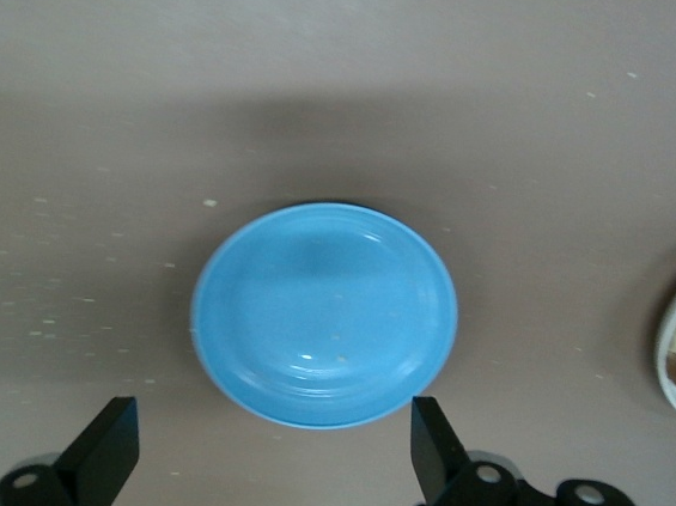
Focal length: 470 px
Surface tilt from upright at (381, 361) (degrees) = 82
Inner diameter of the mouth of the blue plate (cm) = 19.2
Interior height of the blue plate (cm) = 1.9
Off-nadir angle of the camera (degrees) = 24
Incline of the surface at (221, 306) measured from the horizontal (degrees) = 23
